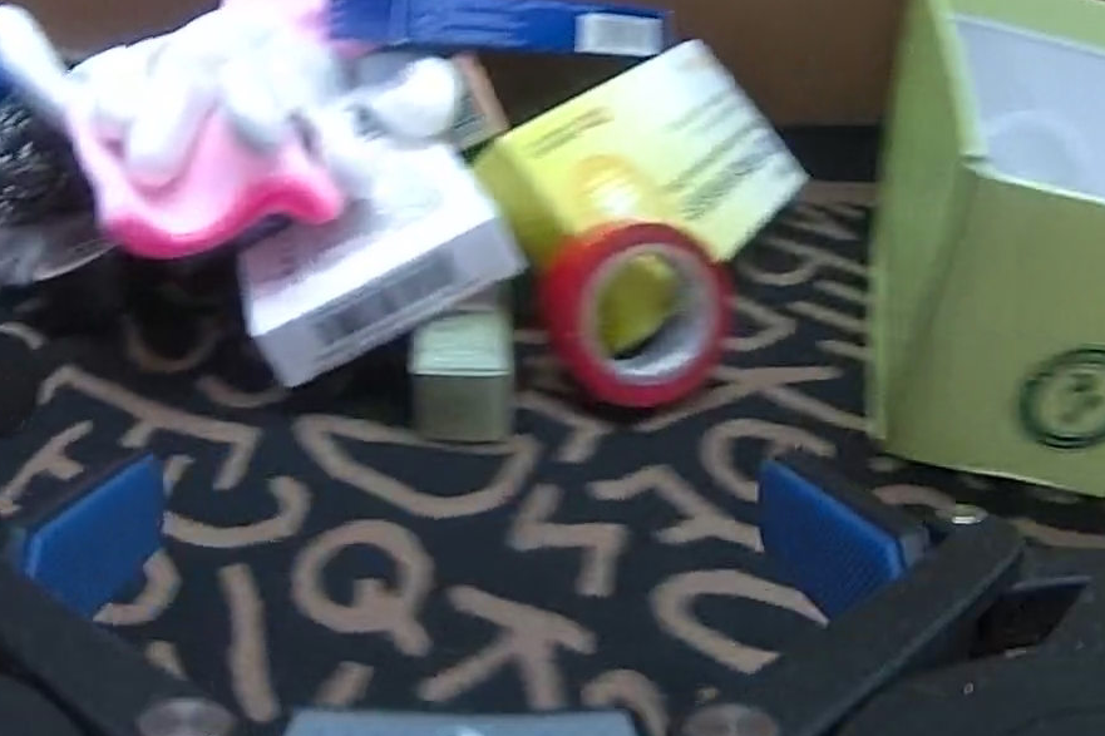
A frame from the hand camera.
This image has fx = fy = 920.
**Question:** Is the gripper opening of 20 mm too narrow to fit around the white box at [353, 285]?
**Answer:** Yes

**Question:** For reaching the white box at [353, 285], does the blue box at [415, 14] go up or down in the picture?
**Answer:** down

